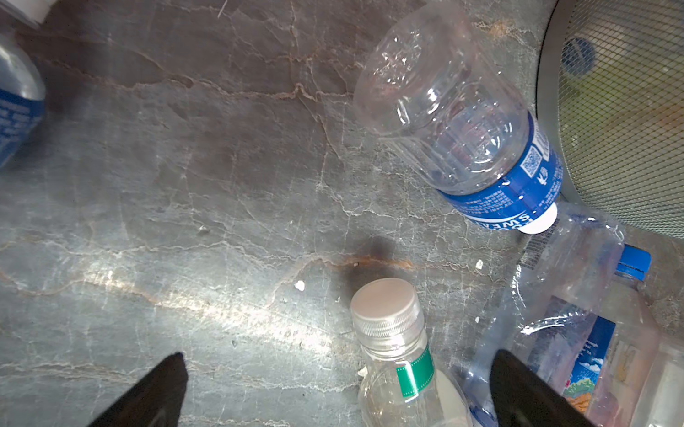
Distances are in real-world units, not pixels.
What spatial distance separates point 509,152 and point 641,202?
14.0 cm

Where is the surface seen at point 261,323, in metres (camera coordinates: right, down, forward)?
(-0.048, 0.061, 0.188)

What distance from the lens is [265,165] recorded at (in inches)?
6.71

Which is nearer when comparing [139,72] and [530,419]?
[530,419]

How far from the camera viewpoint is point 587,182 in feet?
0.769

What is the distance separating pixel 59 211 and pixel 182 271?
60 mm

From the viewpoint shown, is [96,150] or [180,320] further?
[180,320]

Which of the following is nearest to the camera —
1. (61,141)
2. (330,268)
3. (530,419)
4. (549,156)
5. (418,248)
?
(530,419)

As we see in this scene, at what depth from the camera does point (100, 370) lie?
0.160 meters

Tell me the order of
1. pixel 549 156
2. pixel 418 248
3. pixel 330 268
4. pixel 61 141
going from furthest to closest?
pixel 418 248, pixel 330 268, pixel 549 156, pixel 61 141

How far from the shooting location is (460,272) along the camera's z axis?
0.239m

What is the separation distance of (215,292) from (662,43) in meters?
0.280

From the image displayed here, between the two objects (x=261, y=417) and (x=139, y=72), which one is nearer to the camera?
(x=139, y=72)

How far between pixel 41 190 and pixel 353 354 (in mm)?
192

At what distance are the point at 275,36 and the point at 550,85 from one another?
7.77 inches

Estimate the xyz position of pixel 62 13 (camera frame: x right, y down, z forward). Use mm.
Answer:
(-121, -81, 127)

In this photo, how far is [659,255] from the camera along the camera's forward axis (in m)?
0.342

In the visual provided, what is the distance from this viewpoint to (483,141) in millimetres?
142

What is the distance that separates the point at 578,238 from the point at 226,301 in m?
0.238

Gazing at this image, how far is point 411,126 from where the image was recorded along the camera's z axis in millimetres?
131

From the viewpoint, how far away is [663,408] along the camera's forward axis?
11.18 inches

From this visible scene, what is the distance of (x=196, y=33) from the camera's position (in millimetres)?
146

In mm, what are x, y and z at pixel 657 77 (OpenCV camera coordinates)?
(178, -72, 172)
